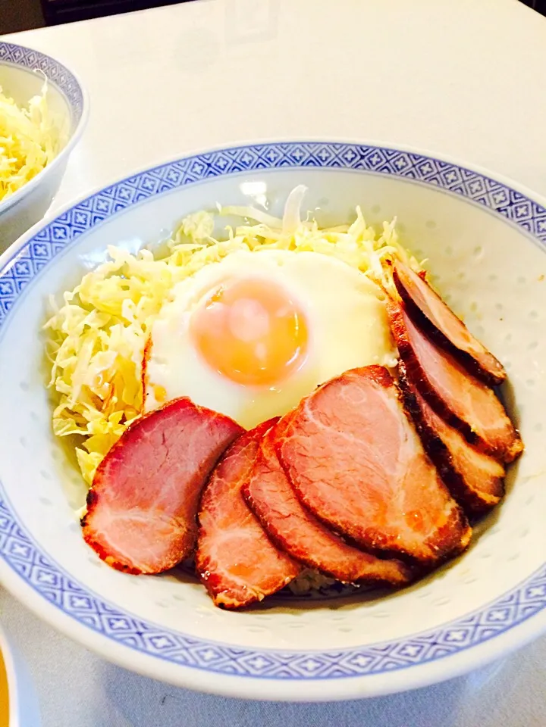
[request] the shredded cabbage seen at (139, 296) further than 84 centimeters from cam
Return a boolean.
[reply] false
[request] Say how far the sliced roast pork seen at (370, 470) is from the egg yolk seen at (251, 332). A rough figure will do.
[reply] about 7 centimeters
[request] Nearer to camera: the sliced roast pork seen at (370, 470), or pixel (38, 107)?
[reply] the sliced roast pork seen at (370, 470)
